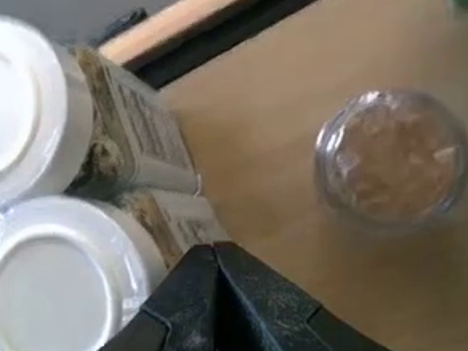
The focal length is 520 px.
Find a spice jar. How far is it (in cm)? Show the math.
Pixel: (32, 124)
Endpoints: (39, 32), (54, 192)
Apparent size = √((54 − 39)² + (192 − 32)²) = 161 px
Physical size ≈ 3.5 cm
Distance from the camera = focal length × physical size / apparent size = 520 × 3.5 / 161 = 11.3 cm
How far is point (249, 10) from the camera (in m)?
0.23
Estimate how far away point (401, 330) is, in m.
0.18
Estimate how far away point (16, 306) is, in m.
0.11
